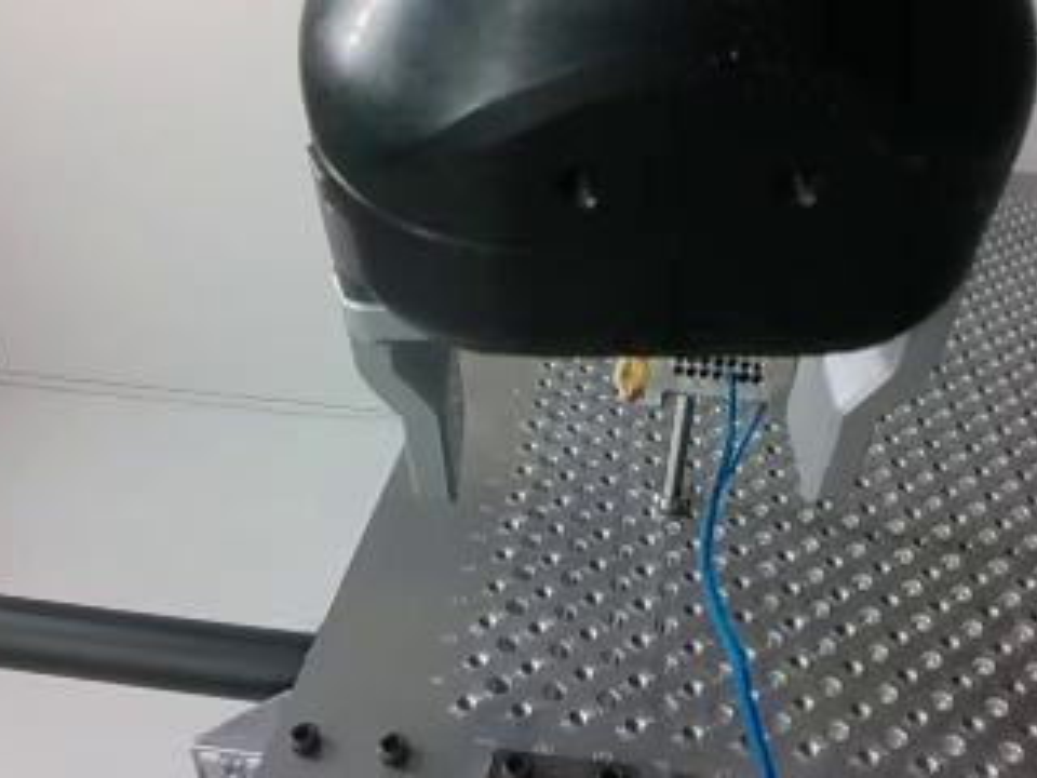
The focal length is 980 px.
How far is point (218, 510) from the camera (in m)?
1.501
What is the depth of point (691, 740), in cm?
34.2
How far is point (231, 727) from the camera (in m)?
0.357
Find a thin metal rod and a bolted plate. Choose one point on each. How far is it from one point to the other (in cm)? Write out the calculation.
Thin metal rod: at (30, 636), depth ≈ 40.8 cm
Bolted plate: at (980, 611), depth ≈ 40.5 cm
Difference across the image ≈ 39.0 cm
Depth difference = 40.8 − 40.5 = 0.3 cm
Total distance = √(difference across the image² + depth difference²) = √(39.0² + 0.3²) = 39.0 cm
